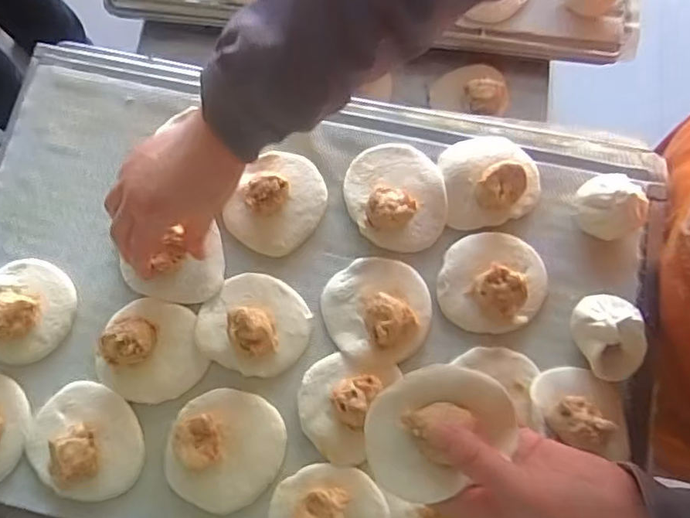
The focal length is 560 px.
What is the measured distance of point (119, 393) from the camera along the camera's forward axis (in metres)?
0.463

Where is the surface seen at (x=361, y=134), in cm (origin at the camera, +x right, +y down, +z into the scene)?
(1.6, -11.7, 53.3)

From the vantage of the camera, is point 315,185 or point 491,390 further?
point 315,185

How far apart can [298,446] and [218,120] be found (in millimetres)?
271

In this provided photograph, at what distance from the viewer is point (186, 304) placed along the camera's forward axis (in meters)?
0.492

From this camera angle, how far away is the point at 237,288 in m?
0.491

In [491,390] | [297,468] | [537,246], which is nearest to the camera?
[491,390]

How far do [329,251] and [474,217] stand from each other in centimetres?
13.3

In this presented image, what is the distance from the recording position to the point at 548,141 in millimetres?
551

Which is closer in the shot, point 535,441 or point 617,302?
point 535,441

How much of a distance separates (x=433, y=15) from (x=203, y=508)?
1.331ft

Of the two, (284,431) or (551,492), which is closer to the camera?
(551,492)

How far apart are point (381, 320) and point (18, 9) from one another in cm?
127.7

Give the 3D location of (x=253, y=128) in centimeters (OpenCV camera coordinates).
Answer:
(-6.5, -9.1, 39.1)

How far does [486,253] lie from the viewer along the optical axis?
50.5 cm

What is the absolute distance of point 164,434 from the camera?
0.469m

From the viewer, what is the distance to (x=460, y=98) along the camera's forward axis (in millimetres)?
638

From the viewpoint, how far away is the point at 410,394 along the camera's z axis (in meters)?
0.364

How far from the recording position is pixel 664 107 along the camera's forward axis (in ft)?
2.897

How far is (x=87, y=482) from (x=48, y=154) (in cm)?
30.1

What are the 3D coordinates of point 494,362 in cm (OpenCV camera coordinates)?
(12.5, 8.7, 48.5)

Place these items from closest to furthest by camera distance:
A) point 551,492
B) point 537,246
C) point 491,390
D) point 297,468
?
point 551,492 < point 491,390 < point 297,468 < point 537,246

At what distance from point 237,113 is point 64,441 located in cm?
28.6
